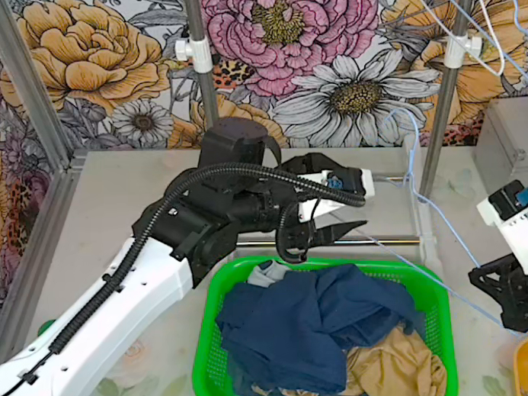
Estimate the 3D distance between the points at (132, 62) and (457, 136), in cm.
68.6
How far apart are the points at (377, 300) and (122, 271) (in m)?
0.428
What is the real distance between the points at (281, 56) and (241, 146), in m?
0.565
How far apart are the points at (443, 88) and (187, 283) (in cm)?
52.7
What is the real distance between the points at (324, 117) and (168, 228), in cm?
71.6
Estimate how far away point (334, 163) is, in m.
0.702
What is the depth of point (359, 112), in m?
1.203
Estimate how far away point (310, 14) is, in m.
1.032
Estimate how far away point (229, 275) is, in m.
0.933
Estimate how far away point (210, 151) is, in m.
0.569
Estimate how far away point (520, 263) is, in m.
0.596
